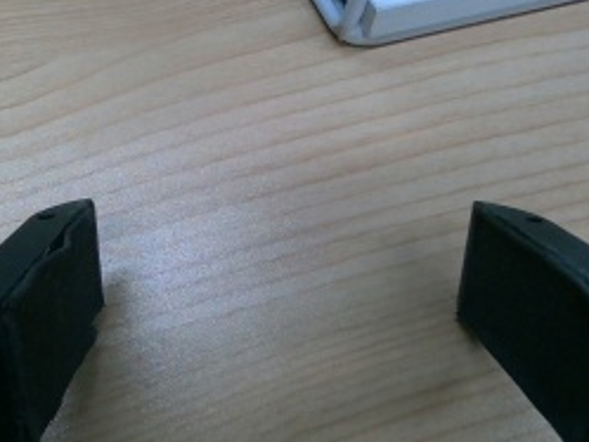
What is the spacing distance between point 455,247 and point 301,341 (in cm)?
4.0

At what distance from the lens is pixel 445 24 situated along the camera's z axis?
0.144 metres

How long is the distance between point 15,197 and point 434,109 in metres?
0.104

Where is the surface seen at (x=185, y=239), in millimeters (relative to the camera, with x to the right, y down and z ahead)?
(-24, 4, 111)

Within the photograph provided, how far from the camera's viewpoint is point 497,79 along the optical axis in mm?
142

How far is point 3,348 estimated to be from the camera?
5.8cm

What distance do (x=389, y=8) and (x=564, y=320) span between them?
0.289 ft

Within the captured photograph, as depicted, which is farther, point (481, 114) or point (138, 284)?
point (481, 114)

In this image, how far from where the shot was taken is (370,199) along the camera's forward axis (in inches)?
4.75

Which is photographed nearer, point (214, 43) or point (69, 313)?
point (69, 313)

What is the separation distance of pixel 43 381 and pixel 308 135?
8.3cm

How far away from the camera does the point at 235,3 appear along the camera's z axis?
14.6 cm

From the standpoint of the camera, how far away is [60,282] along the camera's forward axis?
0.071 meters

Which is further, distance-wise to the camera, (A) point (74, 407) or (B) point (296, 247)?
(B) point (296, 247)

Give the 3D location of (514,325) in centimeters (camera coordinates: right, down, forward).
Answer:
(3.3, 1.6, 8.2)

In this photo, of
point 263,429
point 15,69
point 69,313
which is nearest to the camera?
point 69,313

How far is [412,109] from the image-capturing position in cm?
13.4

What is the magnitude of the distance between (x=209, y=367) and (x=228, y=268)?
2.1 cm

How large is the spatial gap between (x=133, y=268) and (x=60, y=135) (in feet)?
0.133

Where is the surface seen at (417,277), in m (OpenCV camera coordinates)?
(0.025, 0.012, 0.113)

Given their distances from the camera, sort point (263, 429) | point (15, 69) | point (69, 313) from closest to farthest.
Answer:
point (69, 313)
point (263, 429)
point (15, 69)

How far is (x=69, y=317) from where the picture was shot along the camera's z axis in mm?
74

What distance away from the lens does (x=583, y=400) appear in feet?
0.231
